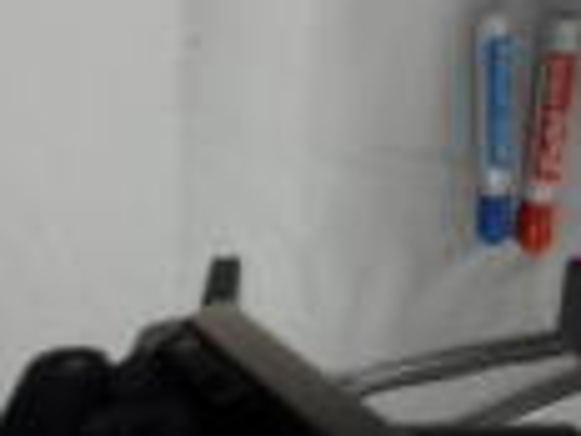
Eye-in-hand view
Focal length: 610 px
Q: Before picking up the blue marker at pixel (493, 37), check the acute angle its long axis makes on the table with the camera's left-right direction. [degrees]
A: 87
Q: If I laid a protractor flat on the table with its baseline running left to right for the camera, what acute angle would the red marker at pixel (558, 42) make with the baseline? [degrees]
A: 88
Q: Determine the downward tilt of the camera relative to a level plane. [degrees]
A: 70
